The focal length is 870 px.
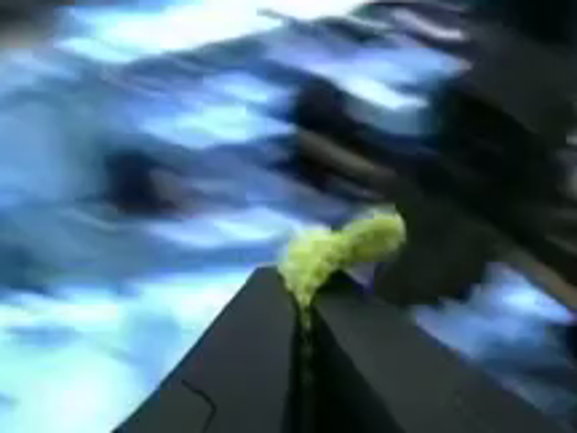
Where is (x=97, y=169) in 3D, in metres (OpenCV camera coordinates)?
(-0.853, -0.209, 3.783)

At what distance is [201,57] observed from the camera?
3617 millimetres

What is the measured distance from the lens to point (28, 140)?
3.832 m

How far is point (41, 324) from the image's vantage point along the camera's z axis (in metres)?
3.883

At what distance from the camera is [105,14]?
12.116ft

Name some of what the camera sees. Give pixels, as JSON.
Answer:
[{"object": "lime towel", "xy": [335, 244]}]

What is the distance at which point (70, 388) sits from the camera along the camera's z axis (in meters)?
3.844

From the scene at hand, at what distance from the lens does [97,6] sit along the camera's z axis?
3.697 metres

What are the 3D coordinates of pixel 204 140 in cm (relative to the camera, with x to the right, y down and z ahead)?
(-36.5, -32.7, 365.5)

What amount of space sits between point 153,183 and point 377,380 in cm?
369.9

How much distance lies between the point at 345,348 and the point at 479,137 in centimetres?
30.1

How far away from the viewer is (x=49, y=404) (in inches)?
151.13

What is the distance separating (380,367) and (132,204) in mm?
3734

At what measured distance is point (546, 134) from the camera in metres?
0.362

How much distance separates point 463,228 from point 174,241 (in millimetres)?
3388
